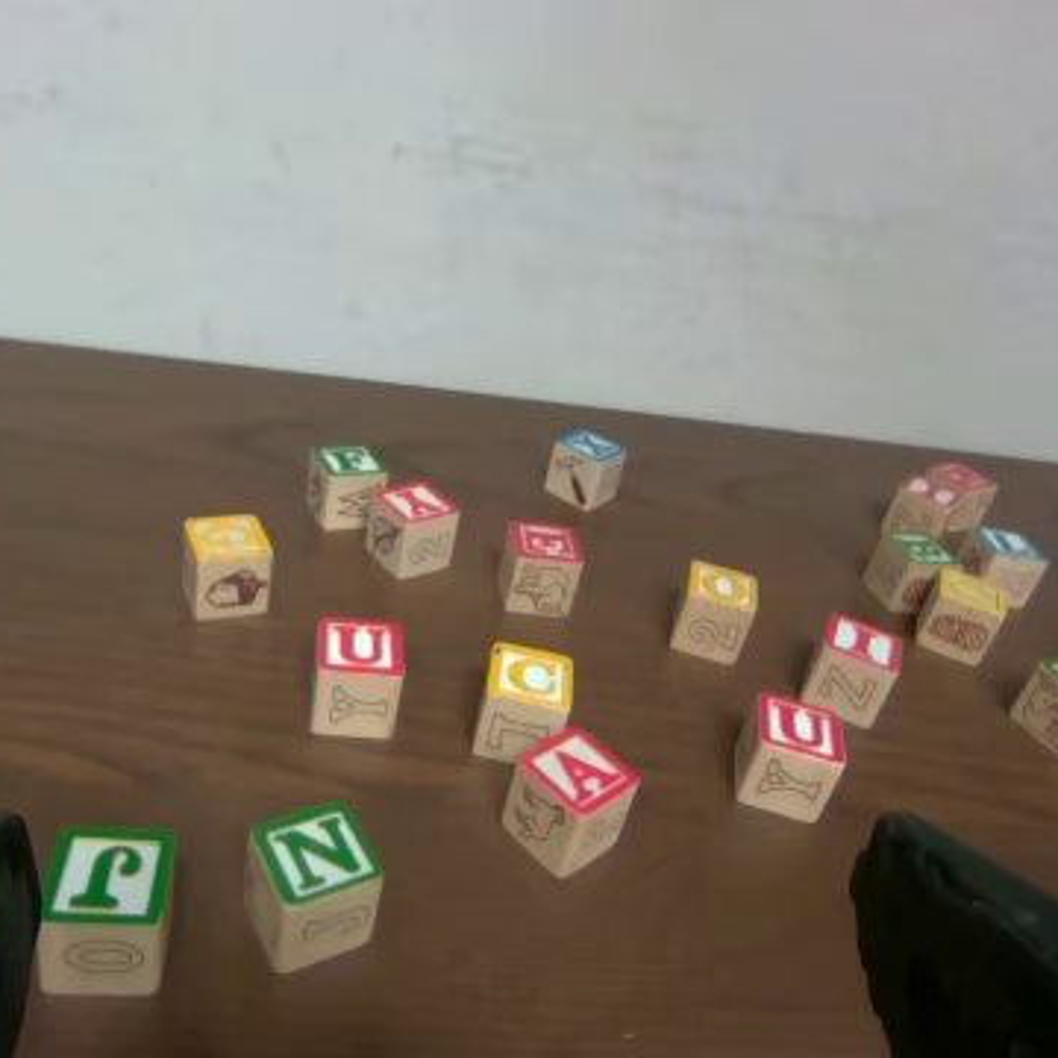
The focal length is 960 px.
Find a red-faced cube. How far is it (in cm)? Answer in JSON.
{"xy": [357, 645], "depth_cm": 34.1}
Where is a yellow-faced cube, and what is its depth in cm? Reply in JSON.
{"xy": [227, 542], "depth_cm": 38.2}
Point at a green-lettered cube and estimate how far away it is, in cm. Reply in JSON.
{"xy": [318, 871], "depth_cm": 25.7}
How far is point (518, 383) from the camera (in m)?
0.640
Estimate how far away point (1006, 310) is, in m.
0.640
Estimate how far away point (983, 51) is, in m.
0.554
